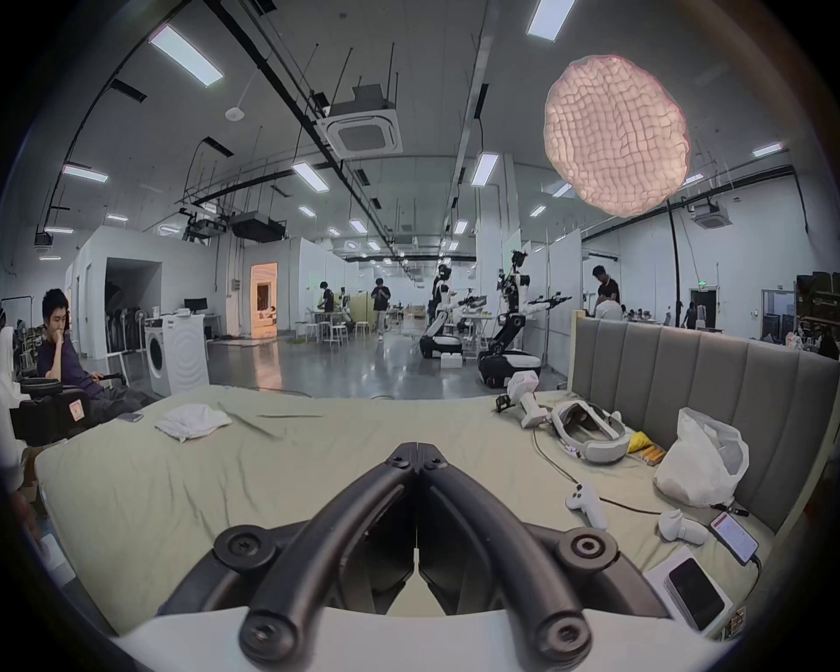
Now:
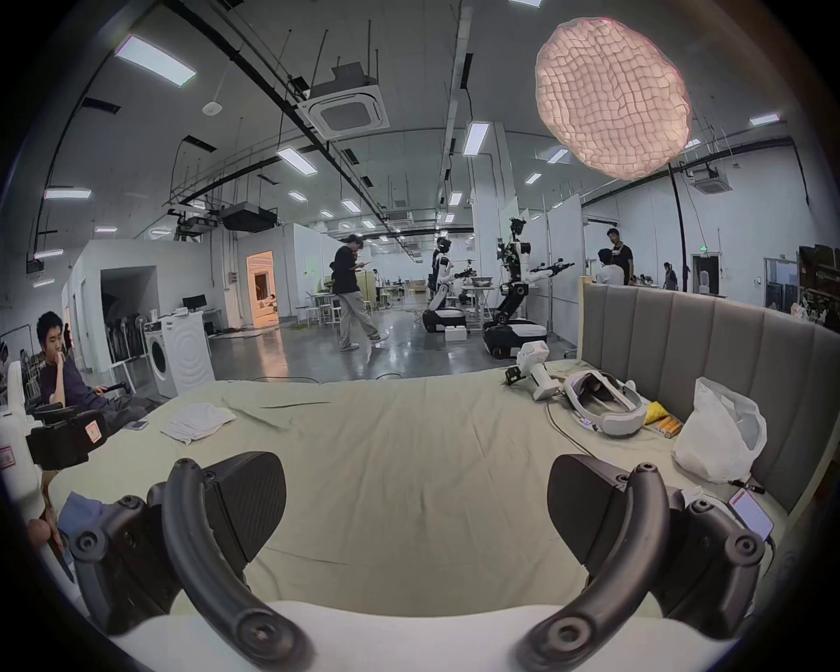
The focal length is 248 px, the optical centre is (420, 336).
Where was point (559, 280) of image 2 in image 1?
[556, 313]
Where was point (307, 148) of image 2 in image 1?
[322, 165]
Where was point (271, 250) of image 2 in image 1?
[276, 262]
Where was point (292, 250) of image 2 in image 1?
[296, 264]
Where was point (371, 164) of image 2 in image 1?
[381, 187]
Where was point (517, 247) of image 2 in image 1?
[517, 279]
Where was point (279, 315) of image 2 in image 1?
[277, 328]
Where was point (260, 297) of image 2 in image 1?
[261, 307]
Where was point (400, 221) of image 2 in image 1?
[405, 245]
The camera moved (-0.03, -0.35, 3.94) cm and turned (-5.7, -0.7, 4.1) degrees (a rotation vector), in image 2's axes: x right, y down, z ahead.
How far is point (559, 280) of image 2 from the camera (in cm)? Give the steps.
Match in image 1: (556, 313)
Lens distortion: too large to triangulate
Estimated depth ~ 283.2 cm
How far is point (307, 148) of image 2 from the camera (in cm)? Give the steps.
Match in image 1: (322, 165)
Lens distortion: too large to triangulate
Estimated depth ~ 335.7 cm
